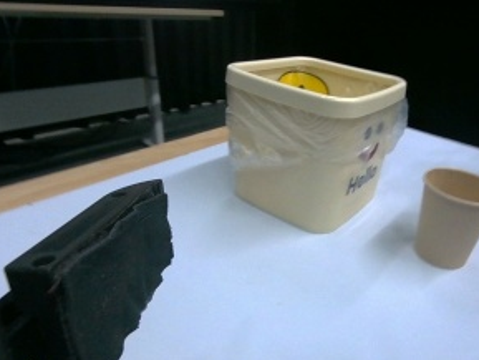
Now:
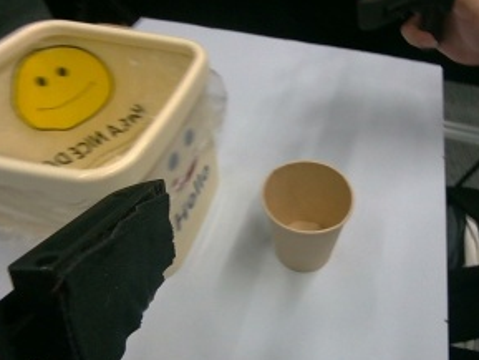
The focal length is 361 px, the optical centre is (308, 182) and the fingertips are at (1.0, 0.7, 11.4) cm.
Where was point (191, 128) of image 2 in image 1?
[383, 121]
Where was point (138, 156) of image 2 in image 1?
[354, 102]
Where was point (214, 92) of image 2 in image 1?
[401, 112]
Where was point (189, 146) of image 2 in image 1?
[377, 134]
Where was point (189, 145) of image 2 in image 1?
[378, 133]
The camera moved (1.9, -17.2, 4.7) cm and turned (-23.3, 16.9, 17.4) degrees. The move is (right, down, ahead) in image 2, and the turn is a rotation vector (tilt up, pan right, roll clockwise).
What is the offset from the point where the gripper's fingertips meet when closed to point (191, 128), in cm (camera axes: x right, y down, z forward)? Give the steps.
Same point in image 1: (383, 121)
Lens distortion: small
With the camera's turn undone = (383, 121) rotated by (23.3, -16.9, -17.4) degrees = (229, -56)
Disparity in y = -56 − 128 = -184 px
Pixels from centre = -56 − 182 = -238 px
Depth = (focal length × move down − pixels from centre × move ahead) ÷ disparity = (361 × (-17.2) − (-238) × 4.7) ÷ (-184) = (-6209.2 − (-1118.6)) ÷ (-184) = -5090.6 ÷ (-184) = 27.7 cm
Right of the camera = (x − centre x) × depth ÷ focal length = (191 − 308) × 27.7 ÷ 361 = -9.0 cm
Down from the camera = (y − centre y) × depth ÷ focal length = (128 − 182) × 27.7 ÷ 361 = -4.1 cm
From the fingertips = (right, down, depth) − fingertips = (-9.0, -4.1, 27.7) − (1.0, 0.7, 11.4) = (-10.0, -4.8, 16.3) cm
Is that point where the fingertips would close? no
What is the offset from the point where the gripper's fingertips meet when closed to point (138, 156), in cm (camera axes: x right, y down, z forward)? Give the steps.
Same point in image 1: (354, 102)
Lens distortion: small
With the camera's turn undone = (354, 102) rotated by (23.3, -16.9, -17.4) degrees = (187, -75)
Disparity in y = -75 − 156 = -231 px
Pixels from centre = -75 − 182 = -257 px
Depth = (focal length × move down − pixels from centre × move ahead) ÷ disparity = (361 × (-17.2) − (-257) × 4.7) ÷ (-231) = (-6209.2 − (-1207.9)) ÷ (-231) = -5001.3 ÷ (-231) = 21.7 cm
Right of the camera = (x − centre x) × depth ÷ focal length = (138 − 308) × 21.7 ÷ 361 = -10.2 cm
Down from the camera = (y − centre y) × depth ÷ focal length = (156 − 182) × 21.7 ÷ 361 = -1.6 cm
From the fingertips = (right, down, depth) − fingertips = (-10.2, -1.6, 21.7) − (1.0, 0.7, 11.4) = (-11.2, -2.3, 10.3) cm
Is that point where the fingertips would close? no
